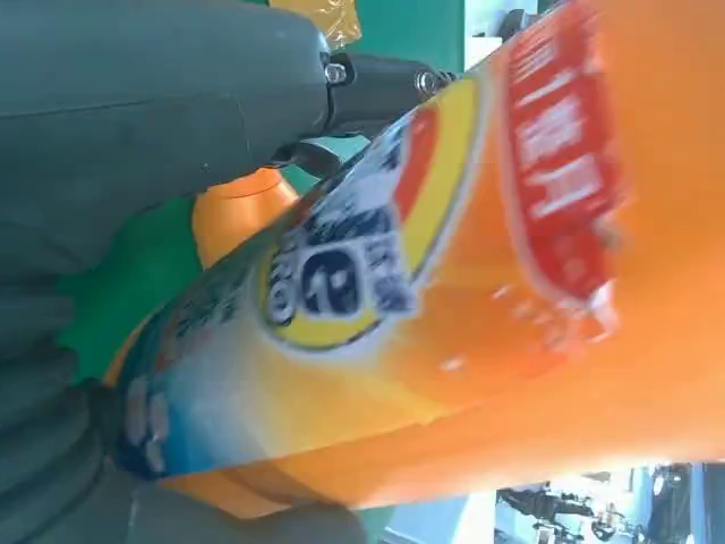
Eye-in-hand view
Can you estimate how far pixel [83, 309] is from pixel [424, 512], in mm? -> Around 1413 mm, point to point.
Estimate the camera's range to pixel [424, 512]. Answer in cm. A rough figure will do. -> 147 cm, roughly.
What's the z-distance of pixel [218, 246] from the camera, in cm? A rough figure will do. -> Maybe 33 cm.
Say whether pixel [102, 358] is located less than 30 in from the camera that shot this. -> yes
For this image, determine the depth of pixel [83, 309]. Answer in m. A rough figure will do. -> Somewhere near 0.31 m.
